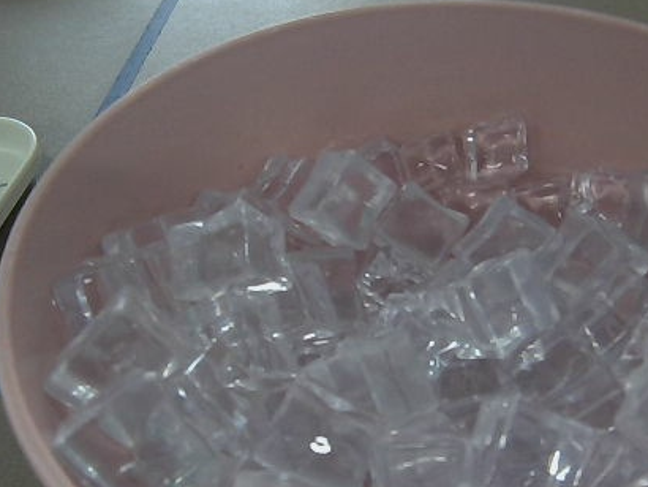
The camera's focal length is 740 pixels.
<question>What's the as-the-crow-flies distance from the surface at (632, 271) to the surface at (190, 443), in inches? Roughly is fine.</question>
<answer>About 5 inches.</answer>
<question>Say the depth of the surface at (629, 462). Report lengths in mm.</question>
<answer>About 149 millimetres.</answer>
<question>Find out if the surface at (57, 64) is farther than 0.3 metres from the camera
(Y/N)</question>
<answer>Y.</answer>
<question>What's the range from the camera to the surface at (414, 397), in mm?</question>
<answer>About 162 millimetres.</answer>
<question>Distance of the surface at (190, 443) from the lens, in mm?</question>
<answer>About 152 millimetres.</answer>
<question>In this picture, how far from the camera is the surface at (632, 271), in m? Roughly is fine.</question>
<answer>About 0.20 metres.</answer>
